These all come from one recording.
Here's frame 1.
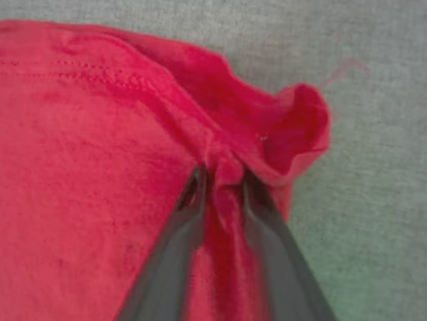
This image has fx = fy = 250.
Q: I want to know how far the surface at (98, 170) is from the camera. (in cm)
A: 12.3
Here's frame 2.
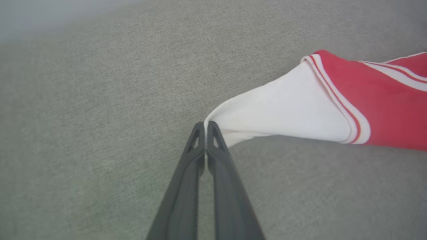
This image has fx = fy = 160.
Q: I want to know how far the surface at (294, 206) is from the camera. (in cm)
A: 14.6
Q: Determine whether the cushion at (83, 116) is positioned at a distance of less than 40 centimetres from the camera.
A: Yes
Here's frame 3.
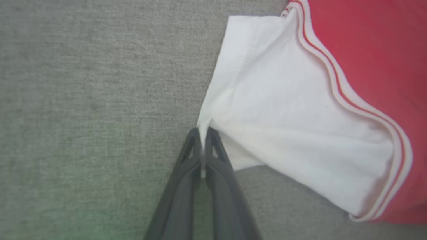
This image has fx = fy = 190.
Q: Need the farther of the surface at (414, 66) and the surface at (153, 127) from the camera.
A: surface at (414, 66)
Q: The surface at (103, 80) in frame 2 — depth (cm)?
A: 17.7
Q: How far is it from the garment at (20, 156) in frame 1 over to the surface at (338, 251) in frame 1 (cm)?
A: 15.8
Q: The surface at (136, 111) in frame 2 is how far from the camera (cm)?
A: 16.5
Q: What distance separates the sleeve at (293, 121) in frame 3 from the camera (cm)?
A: 11.6
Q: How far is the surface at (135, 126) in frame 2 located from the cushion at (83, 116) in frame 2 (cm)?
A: 5.6
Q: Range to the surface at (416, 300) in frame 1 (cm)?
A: 10.4
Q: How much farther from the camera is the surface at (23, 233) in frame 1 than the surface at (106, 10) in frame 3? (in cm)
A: 2.6
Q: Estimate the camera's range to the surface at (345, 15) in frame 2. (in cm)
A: 23.7
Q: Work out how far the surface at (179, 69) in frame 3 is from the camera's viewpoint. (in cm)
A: 10.7
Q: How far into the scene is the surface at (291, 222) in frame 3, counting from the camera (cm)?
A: 10.8
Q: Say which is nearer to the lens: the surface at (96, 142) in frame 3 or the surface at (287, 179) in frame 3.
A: surface at (96, 142) in frame 3
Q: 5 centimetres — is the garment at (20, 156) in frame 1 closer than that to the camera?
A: No
